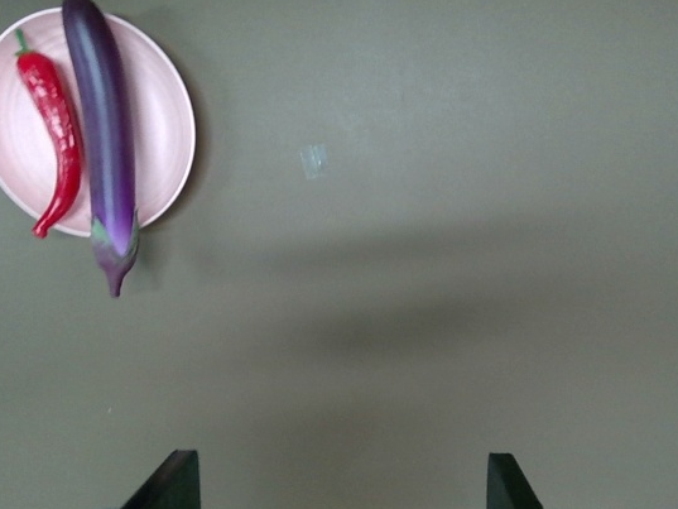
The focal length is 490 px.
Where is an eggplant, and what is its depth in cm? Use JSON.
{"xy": [96, 57], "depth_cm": 39.9}
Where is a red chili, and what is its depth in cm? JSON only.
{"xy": [37, 70], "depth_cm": 42.0}
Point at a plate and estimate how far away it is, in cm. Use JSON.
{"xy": [14, 142], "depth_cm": 45.5}
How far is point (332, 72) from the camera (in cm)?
45.2
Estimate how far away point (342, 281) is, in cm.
49.5
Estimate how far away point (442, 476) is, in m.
0.542
